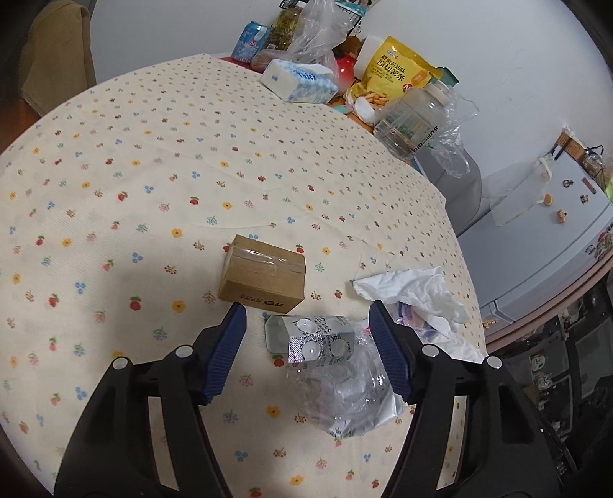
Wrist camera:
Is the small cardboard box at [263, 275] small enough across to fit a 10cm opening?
Yes
